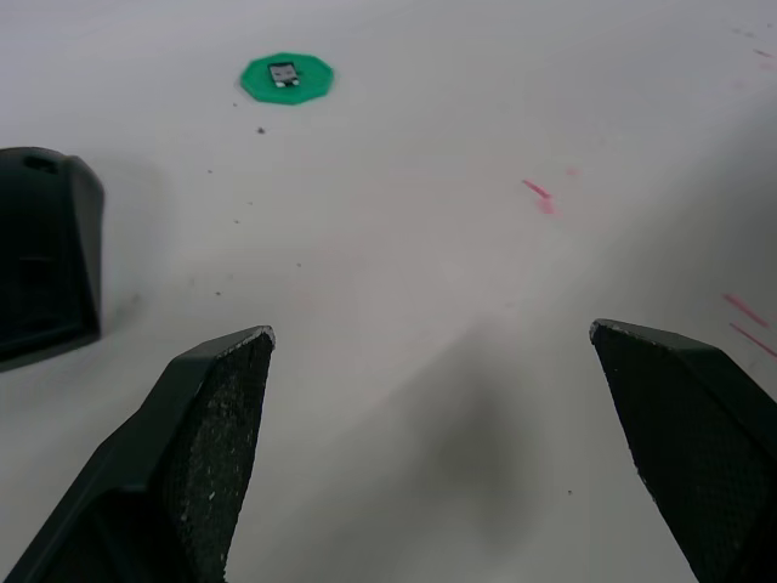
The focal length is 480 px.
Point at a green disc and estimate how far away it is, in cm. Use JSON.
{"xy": [313, 78], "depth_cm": 24.7}
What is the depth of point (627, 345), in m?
0.09
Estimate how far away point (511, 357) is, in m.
0.15
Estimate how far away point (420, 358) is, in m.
0.15
